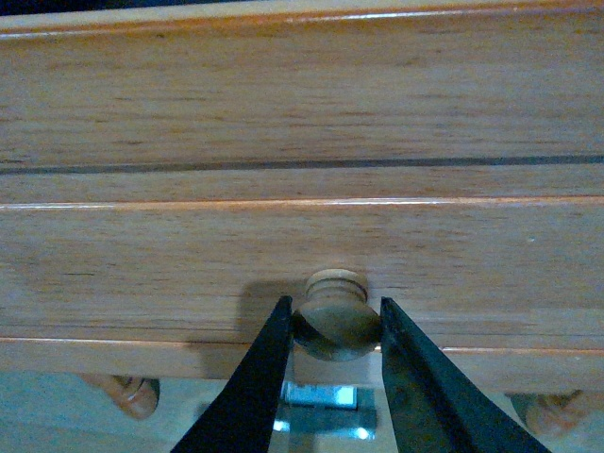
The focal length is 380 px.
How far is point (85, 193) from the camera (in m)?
0.089
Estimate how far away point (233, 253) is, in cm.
10.0
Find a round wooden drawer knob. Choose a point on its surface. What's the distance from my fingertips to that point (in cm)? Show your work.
Where the fingertips would meet: at (334, 311), depth ~ 10.2 cm
Round wooden drawer knob: at (337, 328), depth ~ 8.9 cm
Forward = object depth - fingertip depth = 8.9 - 10.2 = -1.3 cm
Right of the fingertips ~ 0.0 cm
Down from the fingertips ~ 0.2 cm
Total distance = sqrt(forward**2 + right**2 + down**2) = sqrt((-1.3)**2 + 0.0**2 + 0.2**2) = 1.3 cm
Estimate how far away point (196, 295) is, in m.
0.119
